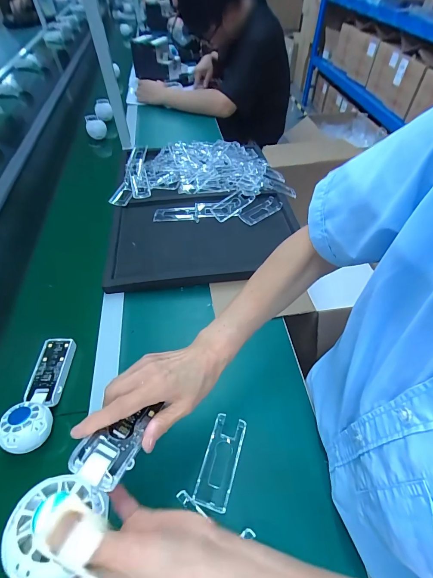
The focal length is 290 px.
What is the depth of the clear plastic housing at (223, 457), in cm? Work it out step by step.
Edge pixels: (226, 415), (202, 509)
Real size: about 13.1 cm
Size in the image = sqrt((226 - 202)^2 + (509 - 415)^2) = 97 px
Distance = focal length * real size / size in the image = 290 * 13.1 / 97 = 39.2 cm
